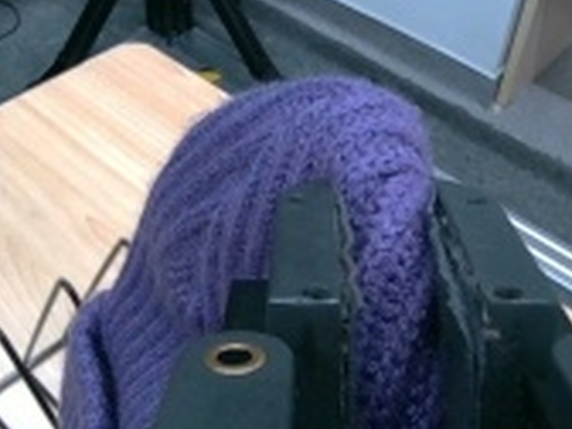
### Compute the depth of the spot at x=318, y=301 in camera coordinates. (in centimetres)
8 centimetres

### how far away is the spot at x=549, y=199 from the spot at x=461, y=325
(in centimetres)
144 centimetres

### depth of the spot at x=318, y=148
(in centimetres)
13 centimetres

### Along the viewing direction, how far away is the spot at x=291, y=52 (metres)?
1.76 metres

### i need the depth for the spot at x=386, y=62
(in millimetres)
1714 millimetres

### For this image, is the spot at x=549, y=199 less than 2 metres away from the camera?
yes

